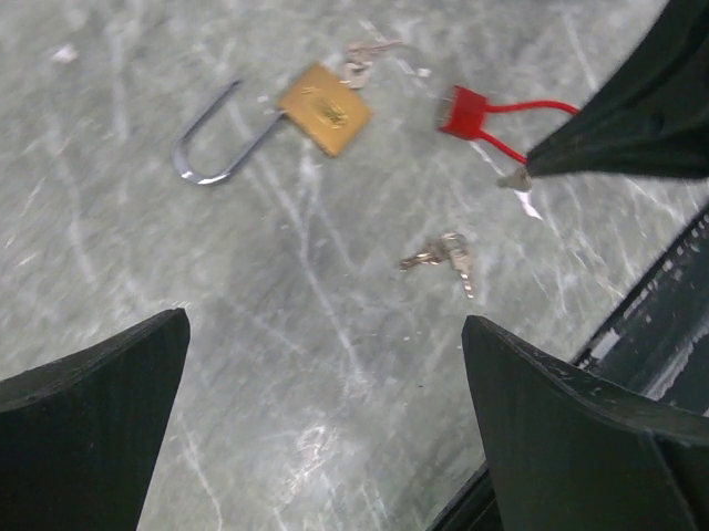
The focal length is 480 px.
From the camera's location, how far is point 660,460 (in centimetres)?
5.8

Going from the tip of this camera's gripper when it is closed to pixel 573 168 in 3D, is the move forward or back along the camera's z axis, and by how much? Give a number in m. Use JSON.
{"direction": "forward", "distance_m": 0.094}

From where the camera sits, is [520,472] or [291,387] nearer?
[520,472]

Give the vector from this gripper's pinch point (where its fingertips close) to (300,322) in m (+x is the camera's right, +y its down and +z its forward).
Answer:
(-0.031, 0.024, 0.204)

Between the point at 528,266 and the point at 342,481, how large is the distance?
0.23m

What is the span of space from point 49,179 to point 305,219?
17.7cm

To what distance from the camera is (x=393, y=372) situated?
0.37 meters

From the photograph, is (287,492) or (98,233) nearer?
(98,233)

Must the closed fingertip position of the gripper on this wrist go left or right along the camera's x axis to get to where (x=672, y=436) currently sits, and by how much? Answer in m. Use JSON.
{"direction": "right", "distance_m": 0.049}

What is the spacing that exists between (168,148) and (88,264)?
0.10 metres

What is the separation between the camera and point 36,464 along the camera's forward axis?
0.07 m

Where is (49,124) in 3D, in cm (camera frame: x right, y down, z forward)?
(-20.8, -9.6, 31.9)

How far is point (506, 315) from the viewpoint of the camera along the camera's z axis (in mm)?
389

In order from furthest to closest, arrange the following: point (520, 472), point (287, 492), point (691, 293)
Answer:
point (691, 293), point (287, 492), point (520, 472)

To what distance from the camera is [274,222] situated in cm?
35.1

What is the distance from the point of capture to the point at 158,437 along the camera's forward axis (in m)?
0.12

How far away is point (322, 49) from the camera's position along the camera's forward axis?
1.186 ft

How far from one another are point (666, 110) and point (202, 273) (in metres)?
0.28

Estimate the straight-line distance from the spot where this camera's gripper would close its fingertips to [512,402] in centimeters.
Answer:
6.3

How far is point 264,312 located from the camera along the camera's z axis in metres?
0.35

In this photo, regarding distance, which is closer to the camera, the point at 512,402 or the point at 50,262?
the point at 512,402

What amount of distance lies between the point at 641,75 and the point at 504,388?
14.8 centimetres

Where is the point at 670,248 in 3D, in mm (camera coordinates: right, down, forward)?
(280, -15, 427)

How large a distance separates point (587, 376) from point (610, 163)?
0.570ft

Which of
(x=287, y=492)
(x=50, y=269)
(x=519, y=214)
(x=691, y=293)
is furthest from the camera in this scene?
(x=691, y=293)

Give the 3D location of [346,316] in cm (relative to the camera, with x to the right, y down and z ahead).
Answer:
(-0.6, 3.9, 36.1)

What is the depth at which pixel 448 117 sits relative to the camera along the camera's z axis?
361 millimetres
